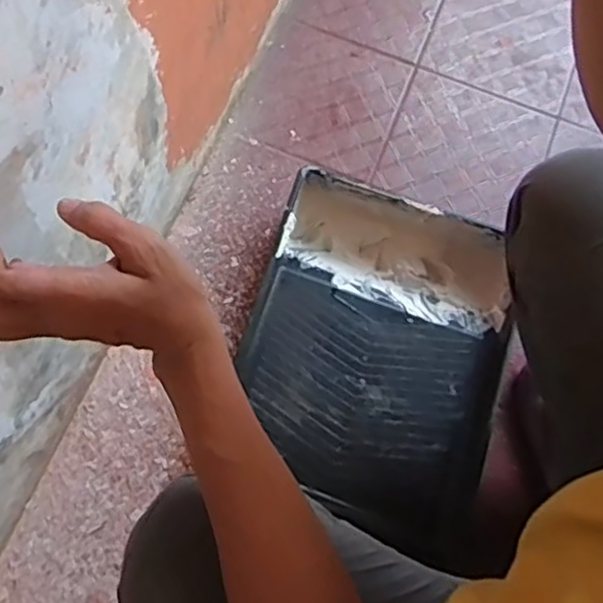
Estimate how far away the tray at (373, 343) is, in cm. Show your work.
Endpoints: (443, 210), (339, 518)
Real span ≈ 36.4 cm
Span in the image = √((443 − 339)² + (518 − 210)²) = 325 px
Focal length ≈ 670 px
Distance from the camera = focal length × real span ÷ span in the image = 670 × 36.4 ÷ 325 = 75.0 cm
